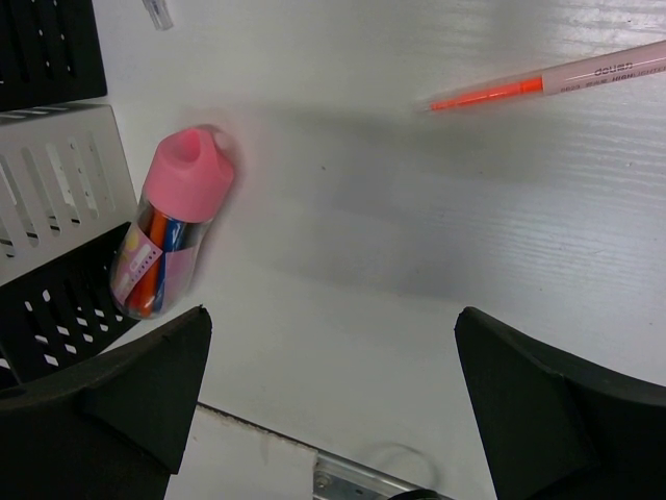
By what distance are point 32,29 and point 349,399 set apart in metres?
0.284

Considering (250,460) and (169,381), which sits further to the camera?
(250,460)

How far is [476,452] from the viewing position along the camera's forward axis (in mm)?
276

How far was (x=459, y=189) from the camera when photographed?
0.651 feet

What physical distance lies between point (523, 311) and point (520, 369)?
130 millimetres

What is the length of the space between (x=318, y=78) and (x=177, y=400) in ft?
0.510

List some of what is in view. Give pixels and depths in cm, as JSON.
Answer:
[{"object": "stubby pink-capped marker", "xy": [172, 234], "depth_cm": 23.0}]

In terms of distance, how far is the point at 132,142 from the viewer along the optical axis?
0.258 metres

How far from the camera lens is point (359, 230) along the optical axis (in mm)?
229

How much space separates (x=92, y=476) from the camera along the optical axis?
0.250 feet

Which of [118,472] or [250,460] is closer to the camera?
[118,472]

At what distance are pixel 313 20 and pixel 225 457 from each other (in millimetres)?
377

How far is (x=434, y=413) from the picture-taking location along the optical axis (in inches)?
10.75

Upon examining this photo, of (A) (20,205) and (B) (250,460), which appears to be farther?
(B) (250,460)

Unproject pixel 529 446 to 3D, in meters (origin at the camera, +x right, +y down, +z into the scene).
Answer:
(0.044, 0.044, 0.094)

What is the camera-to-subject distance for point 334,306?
261 millimetres

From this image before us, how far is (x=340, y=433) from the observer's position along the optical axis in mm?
318

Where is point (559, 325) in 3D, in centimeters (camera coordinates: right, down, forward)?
(11.4, 3.7, 21.2)
